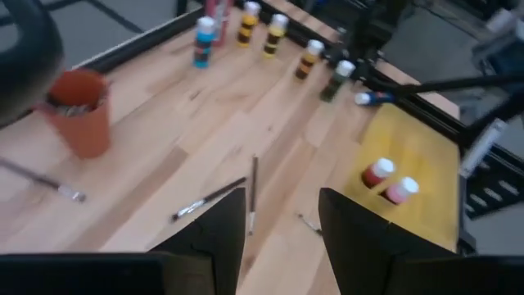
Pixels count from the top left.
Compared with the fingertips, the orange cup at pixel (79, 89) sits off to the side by 10.1in left.
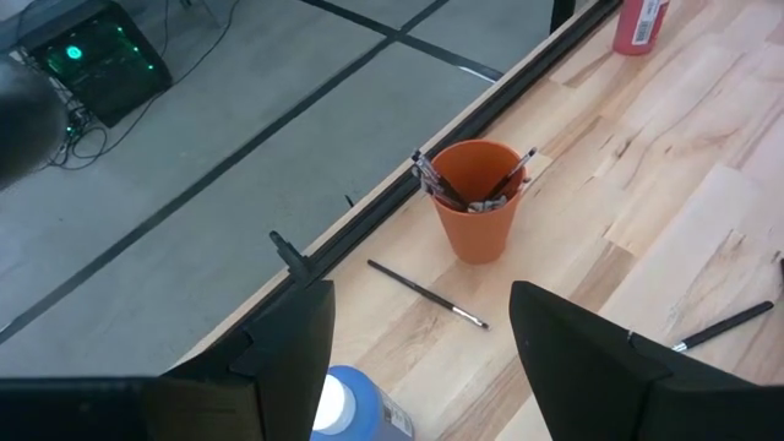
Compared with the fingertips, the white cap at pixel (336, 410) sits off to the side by 1.5in left.
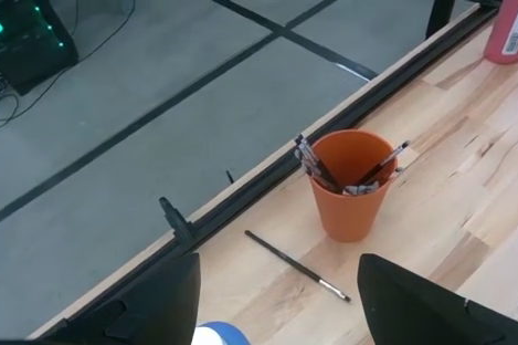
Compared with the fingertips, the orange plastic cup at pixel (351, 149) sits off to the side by 3.4in right.
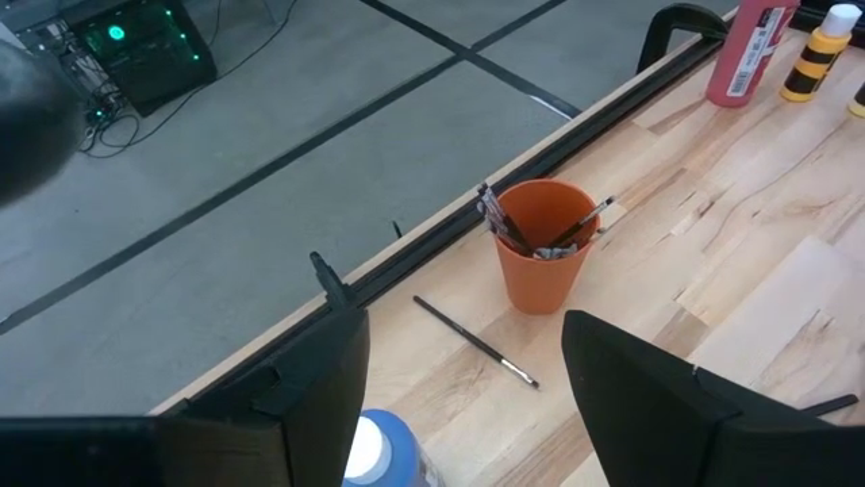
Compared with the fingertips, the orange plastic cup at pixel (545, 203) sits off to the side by 3.2in right.
